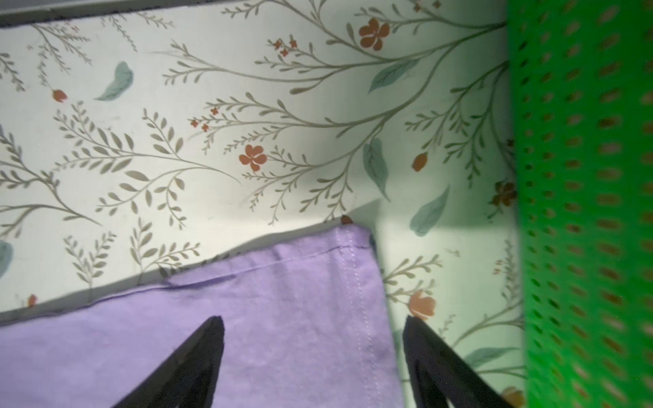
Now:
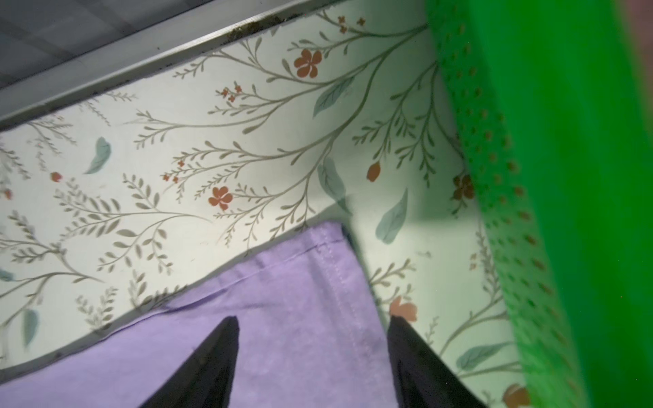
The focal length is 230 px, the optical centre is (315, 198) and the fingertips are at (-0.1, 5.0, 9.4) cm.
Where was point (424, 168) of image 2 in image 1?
[470, 168]
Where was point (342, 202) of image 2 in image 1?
[382, 187]
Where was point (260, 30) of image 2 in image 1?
out of view
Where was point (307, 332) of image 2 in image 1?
[314, 330]
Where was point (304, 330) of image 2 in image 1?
[311, 328]
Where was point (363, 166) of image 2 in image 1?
[410, 154]
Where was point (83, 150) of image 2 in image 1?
[98, 72]
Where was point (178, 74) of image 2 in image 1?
[228, 11]
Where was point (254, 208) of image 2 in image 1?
[288, 176]
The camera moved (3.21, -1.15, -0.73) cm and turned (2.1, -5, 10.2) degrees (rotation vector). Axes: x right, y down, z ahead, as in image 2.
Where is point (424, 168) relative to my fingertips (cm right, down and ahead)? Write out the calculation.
In image 1: (470, 168)
Lens distortion: small
Corrected for the turn = (470, 168) rotated by (-2.1, 5, -10.2) degrees = (492, 144)
Shift in x = 492 - 424 = 68 px
Pixels from centre = 492 - 315 = 177 px
Depth = (focal length * move right - pixels from centre * move ahead) / shift = (230 * 3.21 - 177 * (-0.73)) / 68 = (738.3 - (-129.21)) / 68 = 867.51 / 68 = 12.8 cm
Right of the camera = (x - centre x) * depth / focal length = (424 - 315) * 12.8 / 230 = 6.1 cm
Down from the camera = (y - centre y) * depth / focal length = (168 - 198) * 12.8 / 230 = -1.7 cm
Offset = (right, down, depth) - fingertips = (6.1, -1.7, 12.8) - (-0.1, 5.0, 9.4) = (6.2, -6.7, 3.4) cm
Would closing now pinch that exact spot? no
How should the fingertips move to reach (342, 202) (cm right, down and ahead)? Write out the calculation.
In image 1: (382, 187)
Lens distortion: small
Corrected for the turn = (382, 187) rotated by (-2.1, 5, -10.2) degrees = (402, 181)
Shift in x = 402 - 342 = 60 px
Pixels from centre = 402 - 315 = 87 px
Depth = (focal length * move right - pixels from centre * move ahead) / shift = (230 * 3.21 - 87 * (-0.73)) / 60 = (738.3 - (-63.51)) / 60 = 801.81 / 60 = 13.4 cm
Right of the camera = (x - centre x) * depth / focal length = (342 - 315) * 13.4 / 230 = 1.6 cm
Down from the camera = (y - centre y) * depth / focal length = (202 - 198) * 13.4 / 230 = 0.2 cm
Offset = (right, down, depth) - fingertips = (1.6, 0.2, 13.4) - (-0.1, 5.0, 9.4) = (1.7, -4.8, 4.0) cm
Would closing now pinch that exact spot? no
